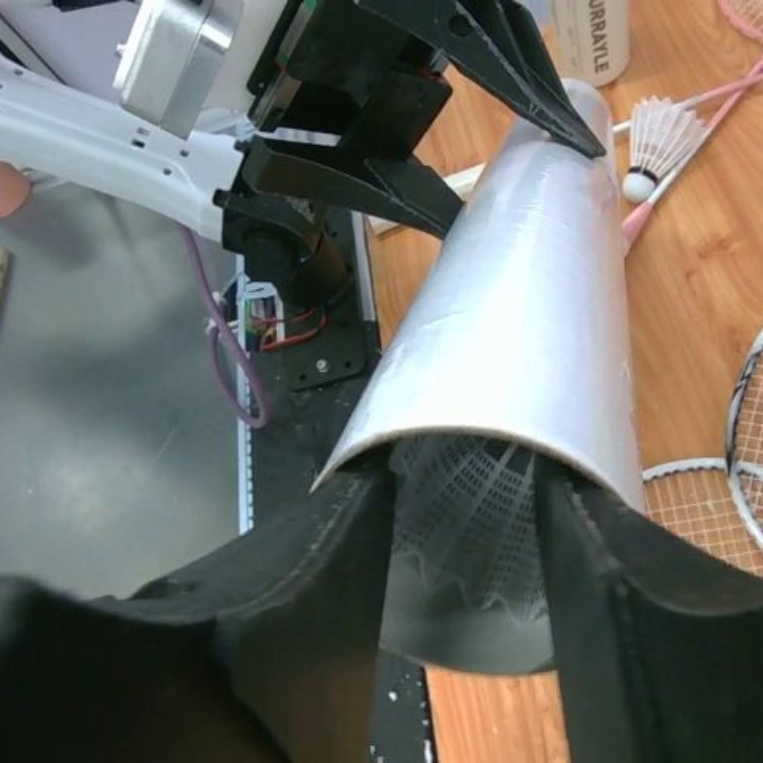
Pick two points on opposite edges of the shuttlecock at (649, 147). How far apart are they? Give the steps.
Physical size ~ 4.6 cm
Opposite edges: (631, 134), (676, 166)
Size in pixels = sqrt((676 - 631)**2 + (166 - 134)**2) = 55 px
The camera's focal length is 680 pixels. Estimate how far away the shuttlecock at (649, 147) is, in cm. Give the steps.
Distance from the camera = focal length * physical size / size in pixels = 680 * 4.6 / 55 = 56.9 cm
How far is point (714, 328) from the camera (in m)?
0.514
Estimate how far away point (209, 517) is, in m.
0.542
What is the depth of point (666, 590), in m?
0.070
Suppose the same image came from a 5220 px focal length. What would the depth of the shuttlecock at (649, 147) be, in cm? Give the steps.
Distance from the camera = focal length * physical size / size in pixels = 5220 * 4.6 / 55 = 436.6 cm
